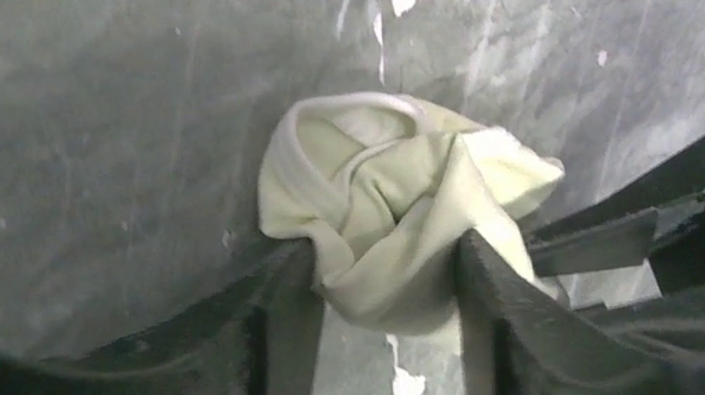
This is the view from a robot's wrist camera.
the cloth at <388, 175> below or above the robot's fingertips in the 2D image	above
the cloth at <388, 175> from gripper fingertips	16 millimeters
